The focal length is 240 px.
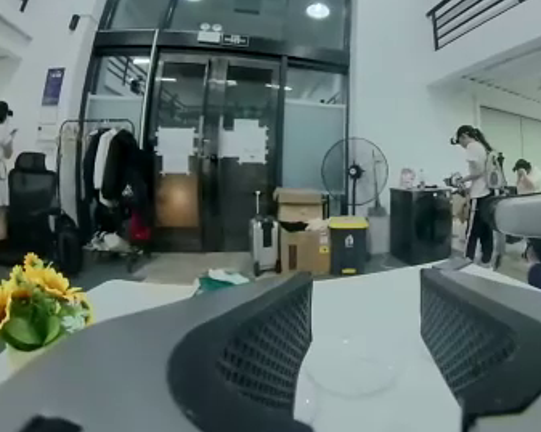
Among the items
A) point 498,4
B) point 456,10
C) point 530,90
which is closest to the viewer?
point 498,4

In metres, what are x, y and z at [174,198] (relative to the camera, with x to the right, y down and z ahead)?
(-1.175, -0.182, 3.105)

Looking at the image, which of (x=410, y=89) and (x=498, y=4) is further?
(x=410, y=89)

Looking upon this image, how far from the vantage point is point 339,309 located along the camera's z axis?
0.582m

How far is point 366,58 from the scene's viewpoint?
253.7 centimetres

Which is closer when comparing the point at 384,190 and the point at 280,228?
the point at 280,228

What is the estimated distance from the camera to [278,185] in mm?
3080

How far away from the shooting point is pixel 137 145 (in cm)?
273.1

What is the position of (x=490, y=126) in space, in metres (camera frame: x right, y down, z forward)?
(3.725, -1.425, 2.805)

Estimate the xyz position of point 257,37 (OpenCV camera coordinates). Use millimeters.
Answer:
(-323, -2221, 2677)

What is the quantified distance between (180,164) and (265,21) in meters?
2.209

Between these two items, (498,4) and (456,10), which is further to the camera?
(456,10)

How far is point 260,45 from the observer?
2.704 metres

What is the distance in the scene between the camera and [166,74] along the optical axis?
2.803 metres

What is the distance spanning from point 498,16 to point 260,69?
2.972 metres

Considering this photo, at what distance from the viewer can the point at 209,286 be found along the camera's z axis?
622mm

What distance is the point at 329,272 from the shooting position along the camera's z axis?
2.429 meters

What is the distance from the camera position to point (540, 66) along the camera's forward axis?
1.425 metres

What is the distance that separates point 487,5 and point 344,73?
217.3cm

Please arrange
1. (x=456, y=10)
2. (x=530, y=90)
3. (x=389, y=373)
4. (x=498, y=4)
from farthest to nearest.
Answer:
(x=530, y=90) → (x=456, y=10) → (x=498, y=4) → (x=389, y=373)

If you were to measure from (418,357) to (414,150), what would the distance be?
121.88 inches

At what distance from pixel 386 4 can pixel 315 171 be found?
2.731 meters

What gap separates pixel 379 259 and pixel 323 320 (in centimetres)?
240.7
